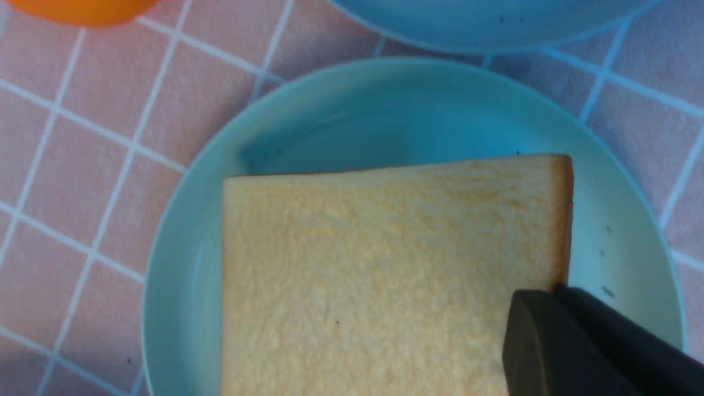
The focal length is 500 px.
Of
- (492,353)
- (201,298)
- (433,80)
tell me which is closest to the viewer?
(492,353)

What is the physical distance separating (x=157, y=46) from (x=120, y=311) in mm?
121

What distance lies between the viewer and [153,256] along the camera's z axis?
8.02 inches

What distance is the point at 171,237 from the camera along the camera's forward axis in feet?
0.677

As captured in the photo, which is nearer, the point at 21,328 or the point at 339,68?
the point at 339,68

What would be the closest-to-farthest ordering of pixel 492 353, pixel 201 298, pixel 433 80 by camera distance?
1. pixel 492 353
2. pixel 433 80
3. pixel 201 298

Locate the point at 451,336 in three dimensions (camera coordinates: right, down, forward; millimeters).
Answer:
(24, 32, 122)

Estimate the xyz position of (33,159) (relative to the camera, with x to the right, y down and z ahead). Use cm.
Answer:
(-15.2, -2.1, 23.6)

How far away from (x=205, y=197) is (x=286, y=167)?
36 millimetres

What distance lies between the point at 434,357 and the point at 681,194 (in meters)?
0.131

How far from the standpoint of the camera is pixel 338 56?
21.4 centimetres

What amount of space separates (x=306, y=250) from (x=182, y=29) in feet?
0.479

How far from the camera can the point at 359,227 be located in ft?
0.424

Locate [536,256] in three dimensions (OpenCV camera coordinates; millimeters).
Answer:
(42, 12, 117)

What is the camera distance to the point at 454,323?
0.122 metres

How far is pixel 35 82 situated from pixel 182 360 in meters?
0.149

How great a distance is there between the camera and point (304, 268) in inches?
5.24

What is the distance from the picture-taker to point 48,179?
234 mm

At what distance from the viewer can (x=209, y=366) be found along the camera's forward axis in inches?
8.44

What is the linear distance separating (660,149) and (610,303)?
2.46 inches

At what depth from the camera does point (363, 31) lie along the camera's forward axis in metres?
0.212

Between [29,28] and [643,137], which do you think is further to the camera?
[29,28]
